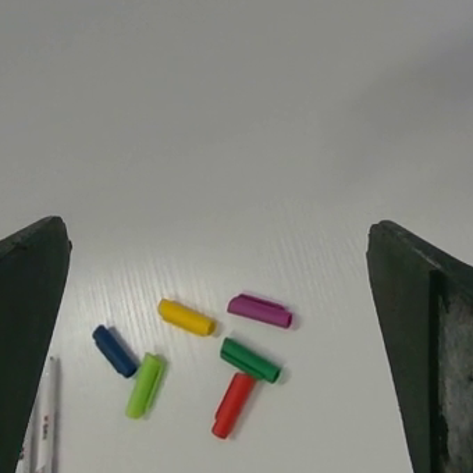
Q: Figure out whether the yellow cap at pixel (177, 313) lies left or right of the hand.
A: Left, as far as I can tell.
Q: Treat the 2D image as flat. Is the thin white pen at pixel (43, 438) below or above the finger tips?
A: The thin white pen at pixel (43, 438) appears below the finger tips in the 2D image.
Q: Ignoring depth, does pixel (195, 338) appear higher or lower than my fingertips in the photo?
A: Pixel (195, 338) is lower in the photo.
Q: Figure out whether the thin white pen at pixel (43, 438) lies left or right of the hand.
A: Left, as far as I can tell.
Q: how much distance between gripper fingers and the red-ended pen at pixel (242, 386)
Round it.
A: My estimate: 23 centimeters.
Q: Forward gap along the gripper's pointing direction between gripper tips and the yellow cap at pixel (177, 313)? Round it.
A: Around 8 centimeters forward.
